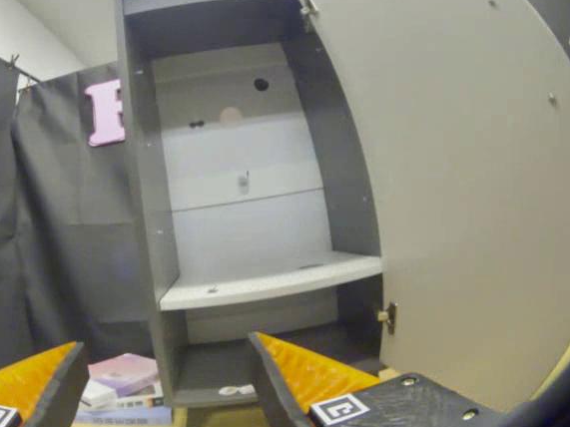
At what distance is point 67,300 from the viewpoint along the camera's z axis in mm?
898

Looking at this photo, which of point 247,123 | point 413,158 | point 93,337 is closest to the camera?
point 413,158

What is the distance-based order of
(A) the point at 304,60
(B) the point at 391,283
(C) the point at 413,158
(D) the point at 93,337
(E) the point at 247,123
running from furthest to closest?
(D) the point at 93,337
(E) the point at 247,123
(A) the point at 304,60
(B) the point at 391,283
(C) the point at 413,158

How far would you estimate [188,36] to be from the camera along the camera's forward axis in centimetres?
64.5

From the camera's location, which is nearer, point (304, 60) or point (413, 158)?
point (413, 158)

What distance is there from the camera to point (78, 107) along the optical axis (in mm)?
1086

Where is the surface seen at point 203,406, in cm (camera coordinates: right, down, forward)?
(-9.5, 37.9, 44.8)

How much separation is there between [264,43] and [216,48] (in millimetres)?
143

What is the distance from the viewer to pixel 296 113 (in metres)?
0.821

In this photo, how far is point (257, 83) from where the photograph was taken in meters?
0.804

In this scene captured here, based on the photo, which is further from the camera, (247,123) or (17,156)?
(17,156)

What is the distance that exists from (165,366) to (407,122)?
53.1 cm

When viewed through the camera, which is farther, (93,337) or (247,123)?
(93,337)

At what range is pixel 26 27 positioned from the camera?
53.67 inches

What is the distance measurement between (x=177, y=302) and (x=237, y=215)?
35.2cm

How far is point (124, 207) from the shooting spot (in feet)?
3.402

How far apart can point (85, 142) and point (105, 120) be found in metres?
0.139

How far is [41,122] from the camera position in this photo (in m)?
1.017

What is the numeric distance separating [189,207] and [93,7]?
2535mm

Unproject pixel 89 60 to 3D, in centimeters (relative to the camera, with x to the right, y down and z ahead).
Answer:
(-187.9, -180.9, 245.3)

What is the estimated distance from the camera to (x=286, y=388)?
0.103 meters

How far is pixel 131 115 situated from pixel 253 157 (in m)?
0.384

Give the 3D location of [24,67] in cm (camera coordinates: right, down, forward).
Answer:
(-128.2, -87.5, 107.1)
